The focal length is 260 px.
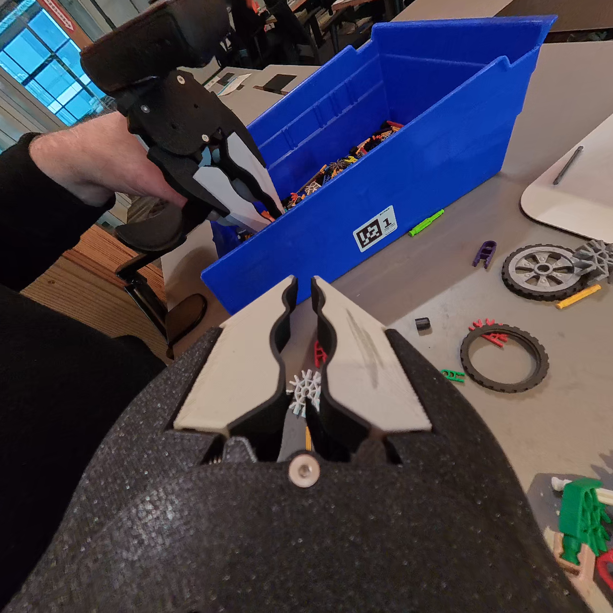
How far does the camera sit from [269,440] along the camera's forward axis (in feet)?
0.69

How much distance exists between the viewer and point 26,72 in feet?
12.94

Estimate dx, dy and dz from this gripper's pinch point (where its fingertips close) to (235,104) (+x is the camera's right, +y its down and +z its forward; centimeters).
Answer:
(-37.3, -105.0, 120.2)

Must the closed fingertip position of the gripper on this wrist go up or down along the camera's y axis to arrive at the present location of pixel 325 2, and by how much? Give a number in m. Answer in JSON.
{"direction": "up", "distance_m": 3.524}

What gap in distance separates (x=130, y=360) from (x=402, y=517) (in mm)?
312

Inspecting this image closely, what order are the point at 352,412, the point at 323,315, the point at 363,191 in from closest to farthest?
the point at 352,412, the point at 323,315, the point at 363,191

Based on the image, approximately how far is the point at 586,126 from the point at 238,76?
2.20 meters

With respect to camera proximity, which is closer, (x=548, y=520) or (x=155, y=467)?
(x=155, y=467)

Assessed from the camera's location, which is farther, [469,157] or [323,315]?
[469,157]

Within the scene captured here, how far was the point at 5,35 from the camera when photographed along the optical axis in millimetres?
3679

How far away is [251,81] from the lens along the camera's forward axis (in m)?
1.49

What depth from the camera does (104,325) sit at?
607mm

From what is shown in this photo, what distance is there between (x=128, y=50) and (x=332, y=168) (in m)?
0.25

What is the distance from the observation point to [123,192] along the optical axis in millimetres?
259

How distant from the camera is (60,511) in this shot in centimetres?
16.9

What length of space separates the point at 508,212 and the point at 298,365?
0.22 m

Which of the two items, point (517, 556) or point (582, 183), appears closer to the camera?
point (517, 556)

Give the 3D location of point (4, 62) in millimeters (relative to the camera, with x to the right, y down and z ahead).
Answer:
(-4486, -3631, 3826)

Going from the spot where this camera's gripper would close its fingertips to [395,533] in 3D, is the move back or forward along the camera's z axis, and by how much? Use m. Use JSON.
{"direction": "back", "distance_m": 0.109}

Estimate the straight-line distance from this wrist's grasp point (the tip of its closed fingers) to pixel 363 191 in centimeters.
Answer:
9.4

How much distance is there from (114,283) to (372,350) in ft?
2.13

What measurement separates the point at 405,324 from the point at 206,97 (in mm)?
255

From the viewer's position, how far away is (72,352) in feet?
0.77

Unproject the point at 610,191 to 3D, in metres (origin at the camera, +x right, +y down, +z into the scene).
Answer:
(0.221, -0.084, 0.187)

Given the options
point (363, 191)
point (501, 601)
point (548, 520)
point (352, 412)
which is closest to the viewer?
point (501, 601)

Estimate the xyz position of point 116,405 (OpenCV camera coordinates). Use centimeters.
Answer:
(-17.0, 8.8, 23.0)

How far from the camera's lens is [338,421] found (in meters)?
0.07
